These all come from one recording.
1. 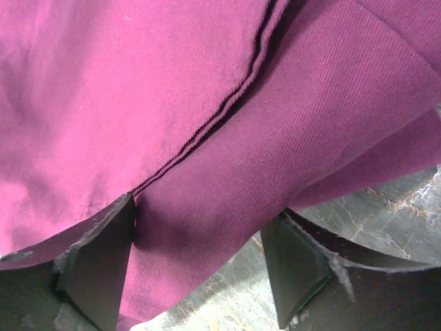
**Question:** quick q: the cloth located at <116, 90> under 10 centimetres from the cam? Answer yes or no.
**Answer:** No.

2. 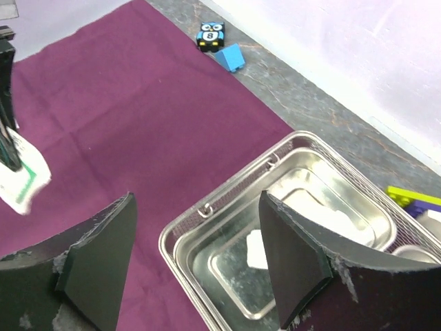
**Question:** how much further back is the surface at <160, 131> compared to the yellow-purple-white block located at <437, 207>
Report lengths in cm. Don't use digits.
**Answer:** Twelve centimetres.

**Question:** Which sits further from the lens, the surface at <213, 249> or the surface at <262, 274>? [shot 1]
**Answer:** The surface at <262, 274>.

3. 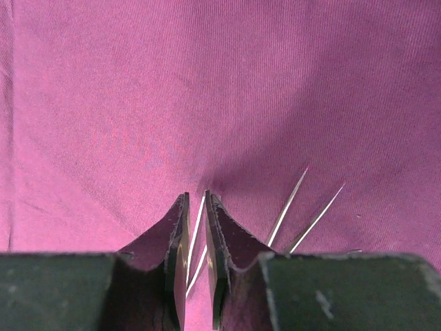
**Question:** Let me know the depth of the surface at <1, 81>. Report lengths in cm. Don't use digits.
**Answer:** Fifteen centimetres.

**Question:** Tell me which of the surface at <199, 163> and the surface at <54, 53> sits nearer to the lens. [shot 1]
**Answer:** The surface at <199, 163>.

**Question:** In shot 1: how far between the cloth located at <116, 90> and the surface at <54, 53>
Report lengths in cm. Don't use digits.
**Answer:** Ten centimetres.

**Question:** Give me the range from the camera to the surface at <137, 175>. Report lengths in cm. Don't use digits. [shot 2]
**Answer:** Forty-seven centimetres.

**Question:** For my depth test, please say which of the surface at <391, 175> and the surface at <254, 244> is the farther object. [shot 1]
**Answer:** The surface at <254, 244>.

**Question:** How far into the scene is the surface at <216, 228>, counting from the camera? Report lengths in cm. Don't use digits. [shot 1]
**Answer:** Eleven centimetres.

